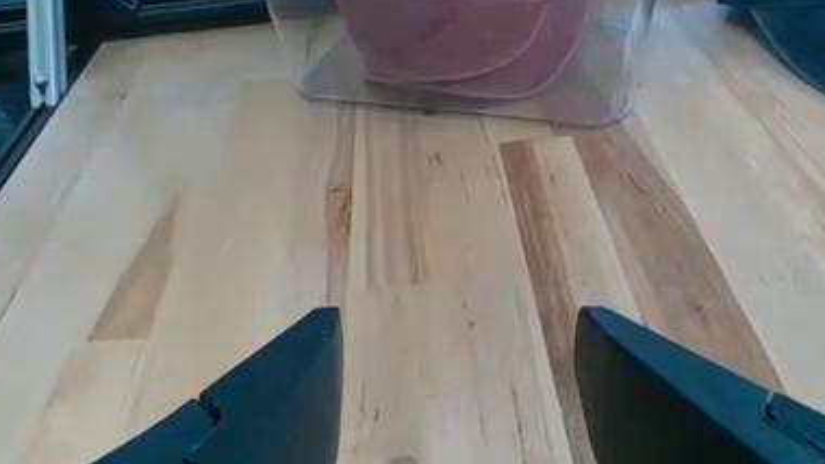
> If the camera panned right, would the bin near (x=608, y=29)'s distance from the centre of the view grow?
No
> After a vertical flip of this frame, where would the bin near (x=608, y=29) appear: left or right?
Right
